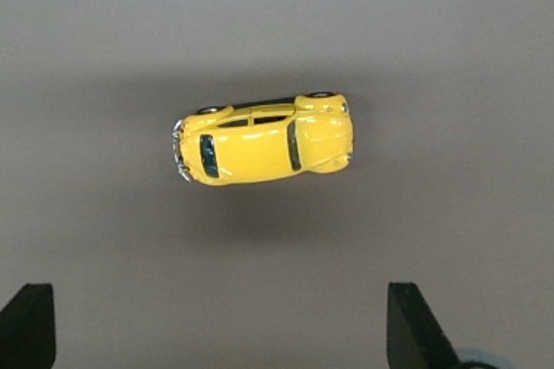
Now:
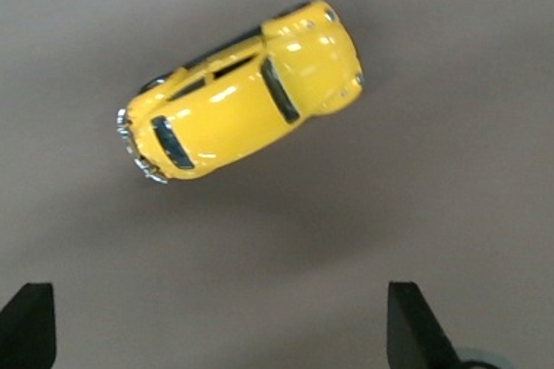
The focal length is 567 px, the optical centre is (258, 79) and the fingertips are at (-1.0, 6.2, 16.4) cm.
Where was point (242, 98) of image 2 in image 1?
[267, 142]
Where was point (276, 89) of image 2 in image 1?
[292, 144]
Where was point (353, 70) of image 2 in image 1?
[347, 149]
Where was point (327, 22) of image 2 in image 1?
[340, 111]
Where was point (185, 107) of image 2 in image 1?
[226, 135]
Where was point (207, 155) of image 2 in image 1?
[228, 172]
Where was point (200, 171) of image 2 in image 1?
[218, 181]
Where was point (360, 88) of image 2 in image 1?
[348, 163]
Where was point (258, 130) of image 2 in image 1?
[270, 167]
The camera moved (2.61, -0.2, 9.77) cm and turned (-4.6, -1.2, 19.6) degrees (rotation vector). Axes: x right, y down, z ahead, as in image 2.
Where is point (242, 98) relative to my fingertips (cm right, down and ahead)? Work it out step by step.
In image 1: (267, 142)
Lens distortion: small
With the camera's turn undone = (267, 142) rotated by (4.6, 1.2, -19.6) degrees = (291, 89)
Disparity in x = 291 - 242 = 49 px
Pixels from centre = 291 - 258 = 33 px
Depth = (focal length * move right - pixels from centre * move ahead) / disparity = (567 * 2.61 - 33 * 9.77) / 49 = (1479.87 - 322.41) / 49 = 1157.46 / 49 = 23.6 cm
Right of the camera = (x - centre x) * depth / focal length = (242 - 258) * 23.6 / 567 = -0.7 cm
Down from the camera = (y - centre y) * depth / focal length = (98 - 79) * 23.6 / 567 = 0.8 cm
Offset = (right, down, depth) - fingertips = (-0.7, 0.8, 23.6) - (-1.0, 6.2, 16.4) = (0.3, -5.4, 7.2) cm
Between the fingers? no
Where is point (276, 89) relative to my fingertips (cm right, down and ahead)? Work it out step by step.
In image 1: (292, 144)
Lens distortion: small
With the camera's turn undone = (292, 144) rotated by (4.6, 1.2, -19.6) degrees = (316, 82)
Disparity in x = 316 - 276 = 40 px
Pixels from centre = 316 - 258 = 58 px
Depth = (focal length * move right - pixels from centre * move ahead) / disparity = (567 * 2.61 - 58 * 9.77) / 40 = (1479.87 - 566.66) / 40 = 913.21 / 40 = 22.8 cm
Right of the camera = (x - centre x) * depth / focal length = (276 - 258) * 22.8 / 567 = 0.7 cm
Down from the camera = (y - centre y) * depth / focal length = (89 - 79) * 22.8 / 567 = 0.4 cm
Offset = (right, down, depth) - fingertips = (0.7, 0.4, 22.8) - (-1.0, 6.2, 16.4) = (1.7, -5.8, 6.4) cm
Between the fingers? no
